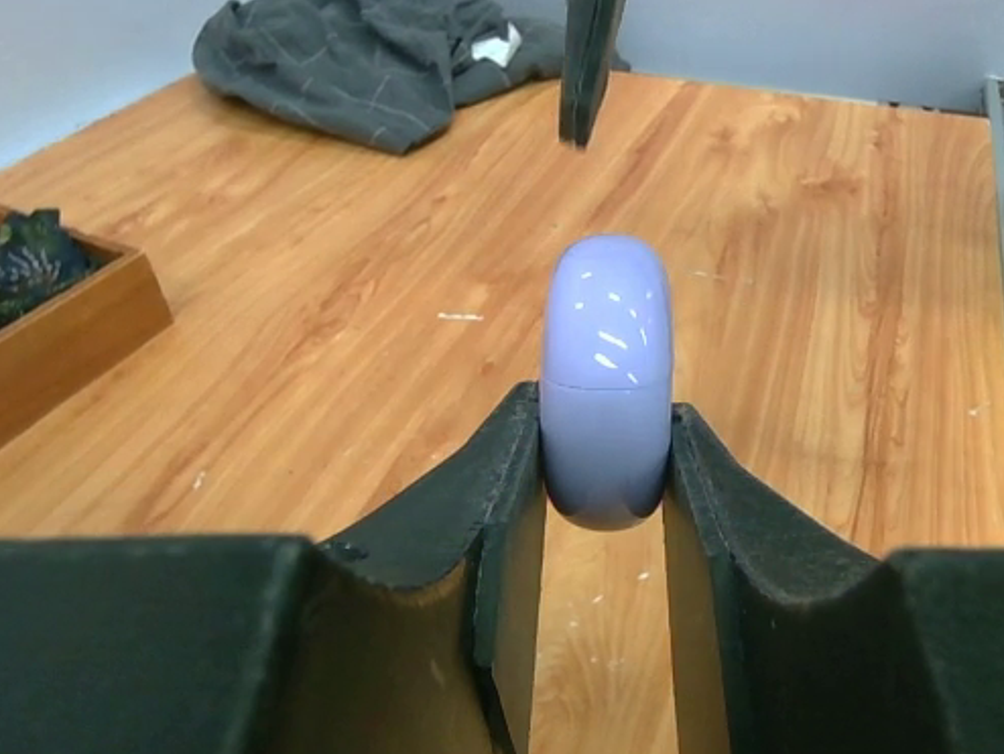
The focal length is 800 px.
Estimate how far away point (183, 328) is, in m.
0.44
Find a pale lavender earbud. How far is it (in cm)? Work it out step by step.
Position in the image: (608, 336)
Opposite edges: (606, 236), (606, 529)
Size in the image = 529 - 236 = 293 px
True size ~ 4.6 cm
Distance = focal length * true size / size in the image = 800 * 4.6 / 293 = 12.6 cm
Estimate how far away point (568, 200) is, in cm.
55.4
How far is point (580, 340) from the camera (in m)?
0.12
